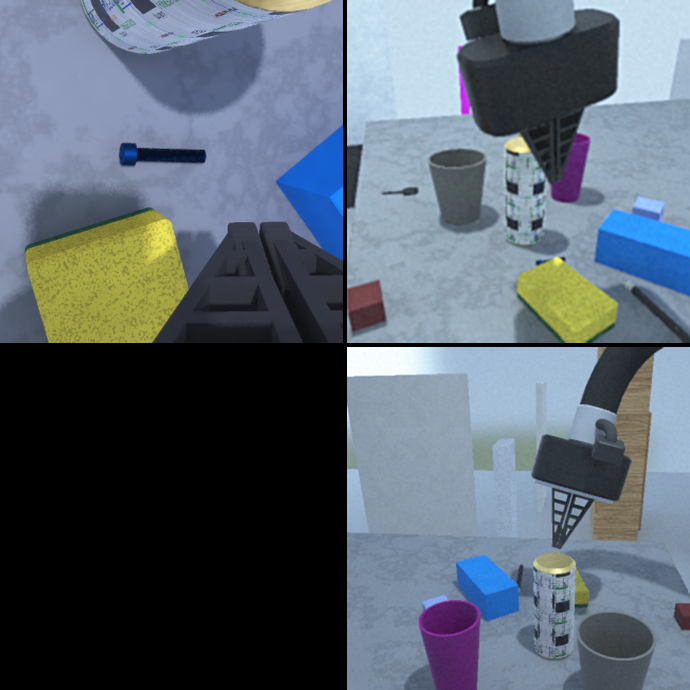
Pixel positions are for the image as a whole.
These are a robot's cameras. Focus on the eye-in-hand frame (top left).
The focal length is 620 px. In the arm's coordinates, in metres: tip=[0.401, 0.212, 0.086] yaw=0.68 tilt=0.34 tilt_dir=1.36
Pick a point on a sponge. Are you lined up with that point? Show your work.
Sponge: pixel (106, 295)
Where the gripper would land: (146, 177)
Offset right in the picture ≈ -0.024 m
Offset up in the picture ≈ -0.039 m
Picture right, in the arm's axes = (cos(yaw), sin(yaw)) = (cos(0.68), sin(0.68)) = (0.778, 0.629)
Picture up, in the arm's axes = (-sin(yaw), cos(yaw)) = (-0.629, 0.778)
Move = offset right × picture right + offset up × picture up = -0.024 × (0.778, 0.629) + (-0.039) × (-0.629, 0.778) = (0.006, -0.045) m
New position = tip + move = (0.401, 0.212) + (0.006, -0.045) = (0.407, 0.167) m
Length of the move = √(0.006² + (-0.045)²) = 0.045 m
Lined up (within 0.02 m)? 0.045 ≥ 0.02, so no
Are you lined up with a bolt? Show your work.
Bolt: pixel (158, 154)
Where the gripper would land: (146, 177)
Offset right in the picture ≈ 0.003 m
Offset up in the picture ≈ 0.010 m
Picture right, in the arm's axes = (cos(yaw), sin(yaw)) = (cos(0.68), sin(0.68)) = (0.778, 0.629)
Picture up, in the arm's axes = (-sin(yaw), cos(yaw)) = (-0.629, 0.778)
Move = offset right × picture right + offset up × picture up = 0.003 × (0.778, 0.629) + 0.010 × (-0.629, 0.778) = (-0.004, 0.010) m
New position = tip + move = (0.401, 0.212) + (-0.004, 0.010) = (0.397, 0.222) m
Length of the move = √((-0.004)² + 0.010²) = 0.011 m
Lined up (within 0.02 m)? 0.011 < 0.02, so yes
